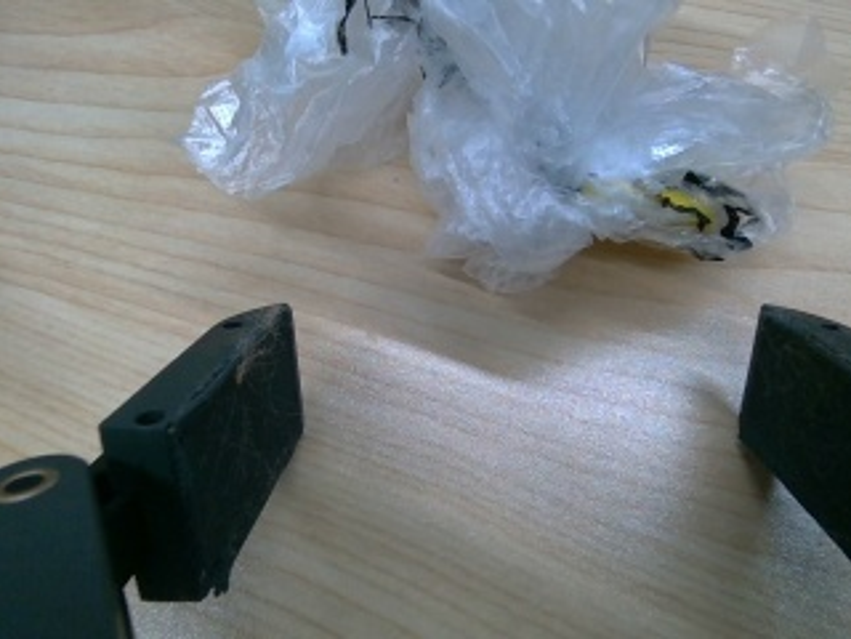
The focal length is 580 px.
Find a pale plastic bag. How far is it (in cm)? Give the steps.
Pixel: (581, 145)
Edges: (187, 145), (820, 145)
Size in the image = 820 - 187 = 633 px
True size ≈ 10.6 cm
Depth = focal length * true size / size in the image = 580 * 10.6 / 633 = 9.7 cm
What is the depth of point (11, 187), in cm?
12.5
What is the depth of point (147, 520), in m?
0.062
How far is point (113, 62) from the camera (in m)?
0.143
